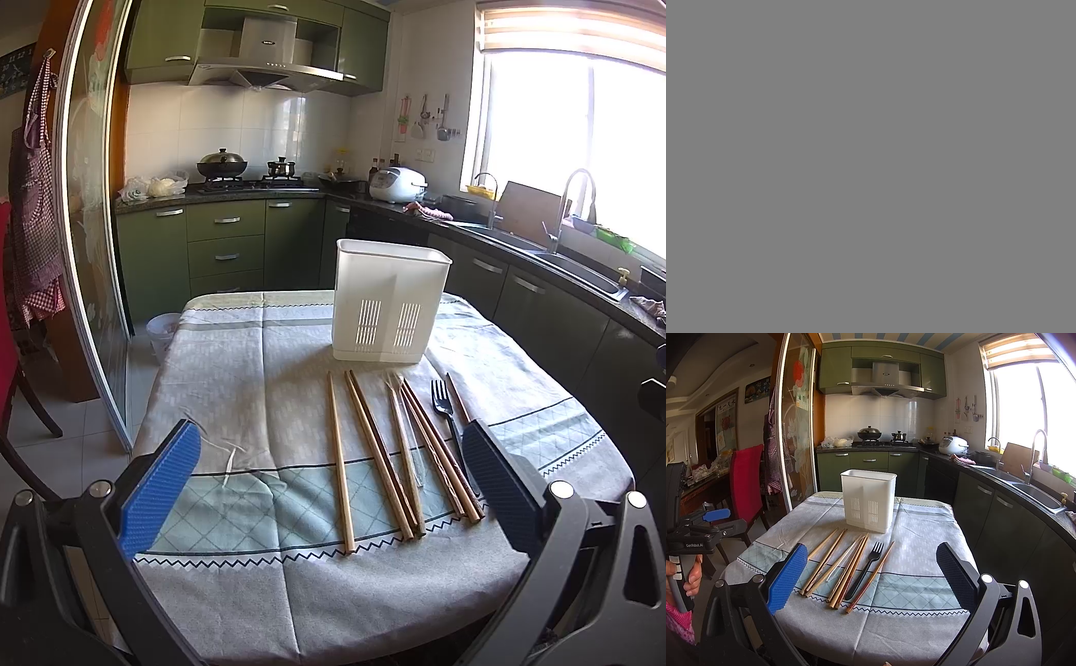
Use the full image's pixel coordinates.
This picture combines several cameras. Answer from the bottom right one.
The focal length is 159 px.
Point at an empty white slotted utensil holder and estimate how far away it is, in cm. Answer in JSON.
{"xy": [868, 499], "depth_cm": 41.1}
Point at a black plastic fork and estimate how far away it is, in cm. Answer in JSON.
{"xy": [868, 566], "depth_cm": 32.5}
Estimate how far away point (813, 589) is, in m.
0.26
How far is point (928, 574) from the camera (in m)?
0.30
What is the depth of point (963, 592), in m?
0.07
